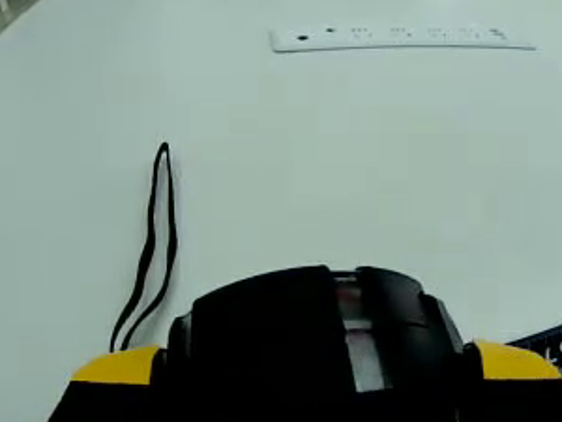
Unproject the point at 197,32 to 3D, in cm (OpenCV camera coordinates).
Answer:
(-9.3, -18.4, 38.3)

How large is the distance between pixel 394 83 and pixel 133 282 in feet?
0.791

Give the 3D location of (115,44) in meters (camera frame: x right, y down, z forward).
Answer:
(-0.187, -0.176, 0.381)

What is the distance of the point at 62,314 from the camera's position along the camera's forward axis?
0.174 m

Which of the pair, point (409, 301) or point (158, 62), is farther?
point (158, 62)

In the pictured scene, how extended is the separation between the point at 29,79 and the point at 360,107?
0.345 meters

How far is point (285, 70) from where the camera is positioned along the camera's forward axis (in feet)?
1.036

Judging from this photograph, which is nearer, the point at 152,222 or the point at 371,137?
the point at 152,222

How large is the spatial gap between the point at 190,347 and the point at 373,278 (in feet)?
0.163

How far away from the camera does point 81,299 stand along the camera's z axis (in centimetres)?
17.9

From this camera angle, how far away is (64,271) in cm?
19.1

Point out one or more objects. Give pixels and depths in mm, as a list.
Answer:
- black tape measure (295,323): 83 mm
- strap (147,246): 193 mm

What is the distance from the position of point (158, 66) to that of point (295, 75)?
0.130 m

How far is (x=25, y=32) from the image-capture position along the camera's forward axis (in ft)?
1.512

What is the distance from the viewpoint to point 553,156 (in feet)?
0.759

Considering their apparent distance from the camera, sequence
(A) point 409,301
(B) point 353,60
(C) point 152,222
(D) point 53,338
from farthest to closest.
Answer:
(B) point 353,60 → (C) point 152,222 → (D) point 53,338 → (A) point 409,301

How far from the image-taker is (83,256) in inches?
7.76

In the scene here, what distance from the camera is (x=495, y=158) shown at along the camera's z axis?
0.233 metres
